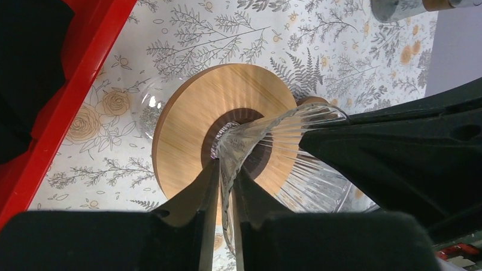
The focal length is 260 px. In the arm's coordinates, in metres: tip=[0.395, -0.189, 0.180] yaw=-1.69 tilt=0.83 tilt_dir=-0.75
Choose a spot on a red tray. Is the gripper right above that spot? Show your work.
Red tray: at (5, 183)
Going straight down, the gripper lands at: (205, 150)
Gap right in the picture ≈ -0.129 m
Gap up in the picture ≈ -0.047 m
Picture right, in the arm's axes = (cos(yaw), sin(yaw)) = (cos(-1.69), sin(-1.69)) = (-0.119, -0.993)
Picture up, in the arm's axes = (-sin(yaw), cos(yaw)) = (0.993, -0.119)
Move = gap right * picture right + gap up * picture up = -0.129 * (-0.119, -0.993) + (-0.047) * (0.993, -0.119) = (-0.031, 0.134) m
New position = tip + move = (0.395, -0.189) + (-0.031, 0.134) = (0.364, -0.055) m
Length of the move = sqrt((-0.031)^2 + 0.134^2) = 0.138 m
Lined up (within 0.02 m)? 0.138 >= 0.02, so no
